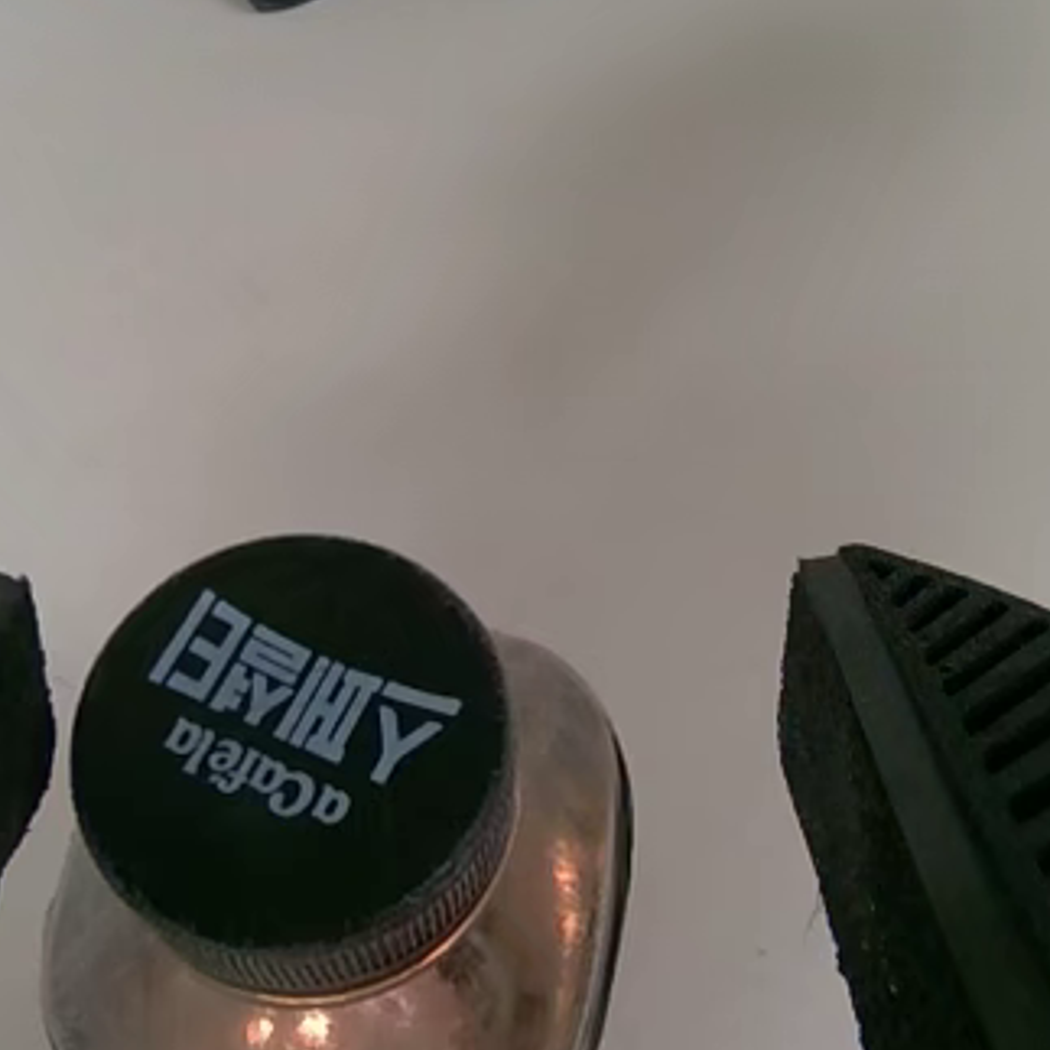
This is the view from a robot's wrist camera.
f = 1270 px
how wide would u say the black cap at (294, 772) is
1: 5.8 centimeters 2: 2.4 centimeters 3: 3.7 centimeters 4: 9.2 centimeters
3

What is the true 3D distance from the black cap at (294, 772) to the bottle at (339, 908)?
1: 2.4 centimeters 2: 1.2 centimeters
2

